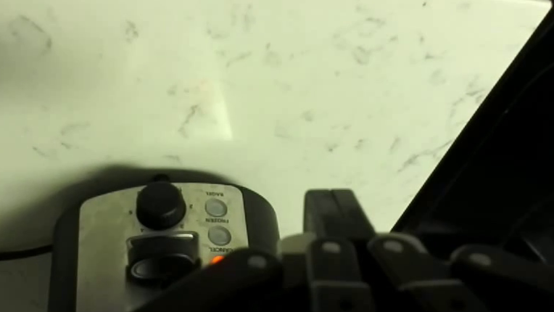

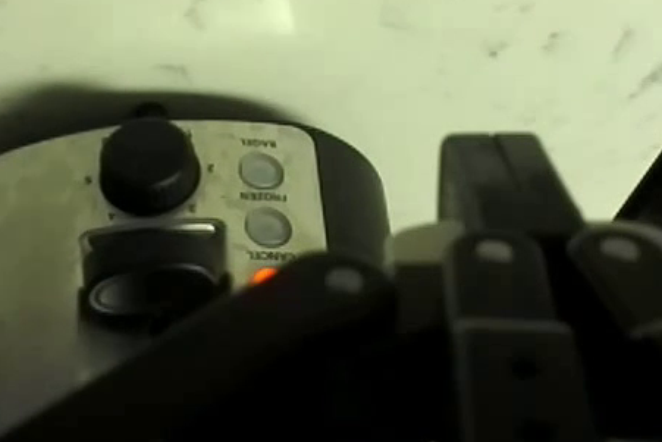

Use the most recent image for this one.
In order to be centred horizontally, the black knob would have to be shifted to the right.
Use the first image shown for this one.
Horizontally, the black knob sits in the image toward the left.
